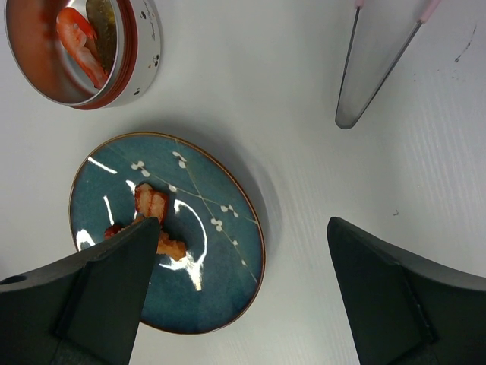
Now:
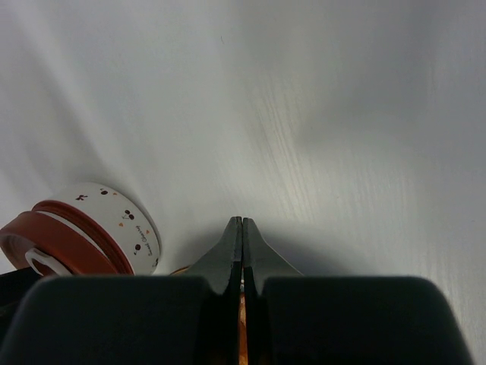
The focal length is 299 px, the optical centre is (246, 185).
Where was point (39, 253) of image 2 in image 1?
out of view
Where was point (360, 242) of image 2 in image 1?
[221, 109]
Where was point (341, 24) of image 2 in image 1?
out of view
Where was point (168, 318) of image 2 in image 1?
on the gripper
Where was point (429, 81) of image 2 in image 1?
out of view
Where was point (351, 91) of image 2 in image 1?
out of view
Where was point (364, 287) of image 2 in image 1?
on the gripper
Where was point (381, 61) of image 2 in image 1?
out of view
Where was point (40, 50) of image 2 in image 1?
out of view
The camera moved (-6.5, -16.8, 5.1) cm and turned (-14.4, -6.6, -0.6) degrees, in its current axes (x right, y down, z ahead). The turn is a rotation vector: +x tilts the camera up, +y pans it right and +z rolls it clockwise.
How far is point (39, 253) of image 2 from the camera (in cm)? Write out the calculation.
Same point in image 1: out of view, so can't triangulate
Estimated depth ≈ 21.7 cm
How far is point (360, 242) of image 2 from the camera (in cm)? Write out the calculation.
Same point in image 1: (221, 109)
Lens distortion: small
Without the rotation = (221, 109) rotated by (14.4, 6.6, 0.6) degrees = (256, 22)
Disparity in y = 22 - 242 = -220 px
Pixels from centre = 22 - 185 = -163 px
Depth = (focal length * move down - pixels from centre * move ahead) / disparity = (299 * (-16.8) - (-163) * 5.1) / (-220) = (-5023.2 - (-831.3)) / (-220) = -4191.9 / (-220) = 19.1 cm
